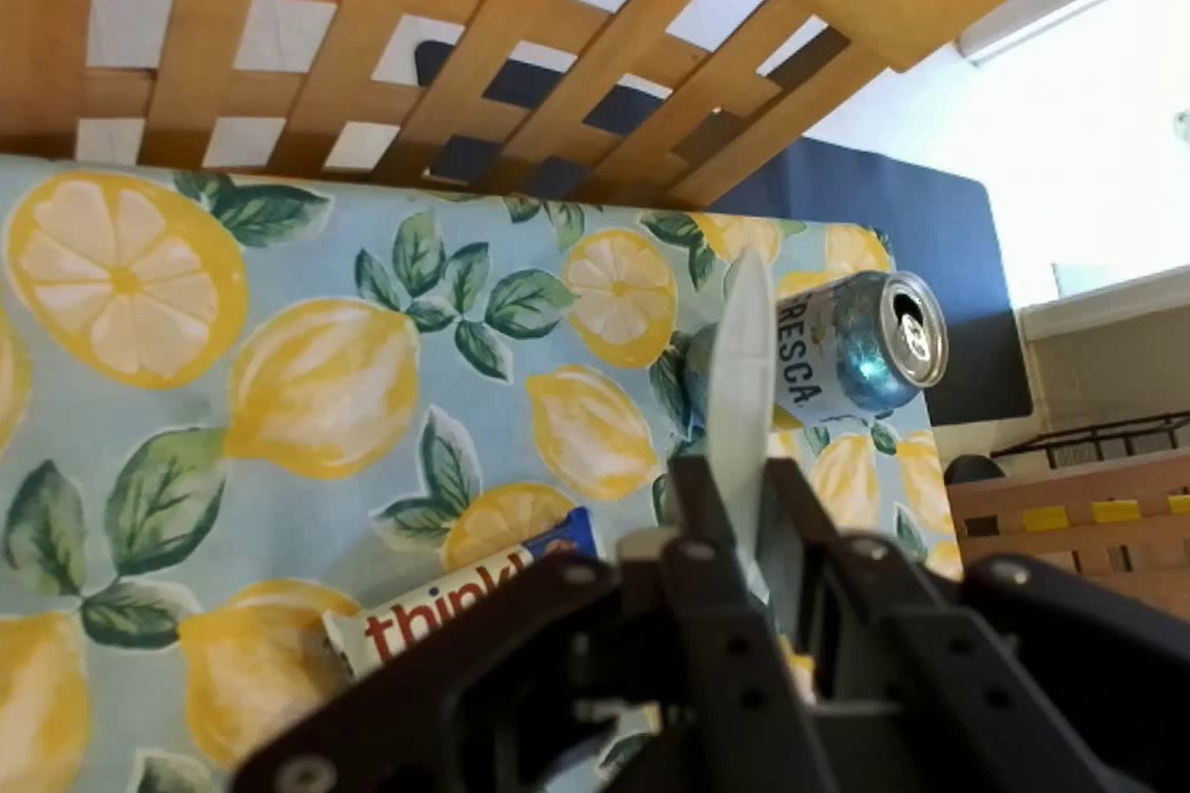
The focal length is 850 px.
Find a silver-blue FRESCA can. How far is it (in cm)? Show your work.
Location: (862, 328)
Edge pixels: (843, 278), (866, 417)
Span in pixels = sqrt((866 - 843)^2 + (417 - 278)^2) = 141 px
Actual span: about 6.4 cm
Depth = focal length * actual span / span in pixels = 850 * 6.4 / 141 = 38.6 cm
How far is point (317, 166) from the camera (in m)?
0.40
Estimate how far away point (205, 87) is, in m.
0.32
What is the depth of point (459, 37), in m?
0.36
